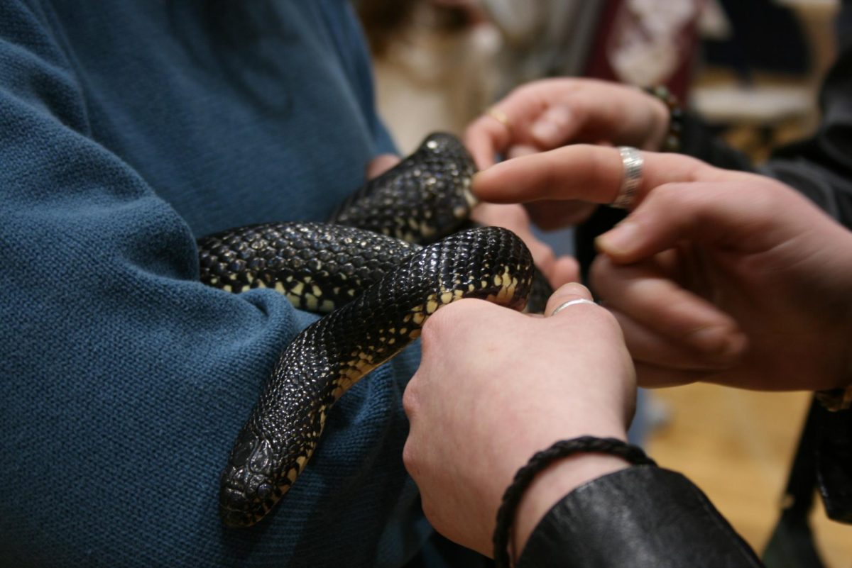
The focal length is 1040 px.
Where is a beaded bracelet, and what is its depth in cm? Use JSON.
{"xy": [673, 118], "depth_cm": 45.8}
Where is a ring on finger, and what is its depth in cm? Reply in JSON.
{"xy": [629, 177], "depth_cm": 34.3}
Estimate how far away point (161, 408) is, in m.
0.294
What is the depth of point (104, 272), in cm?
29.3
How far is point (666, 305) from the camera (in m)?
0.321
